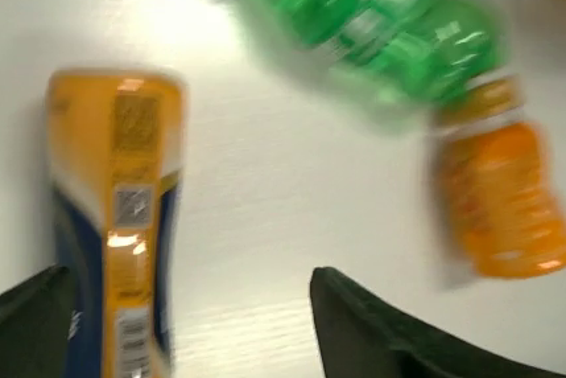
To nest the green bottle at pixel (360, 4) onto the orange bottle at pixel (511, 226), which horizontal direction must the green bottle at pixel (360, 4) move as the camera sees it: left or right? right
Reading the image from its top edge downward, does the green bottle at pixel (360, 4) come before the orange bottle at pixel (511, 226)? yes
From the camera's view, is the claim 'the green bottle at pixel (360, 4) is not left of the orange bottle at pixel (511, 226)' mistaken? yes
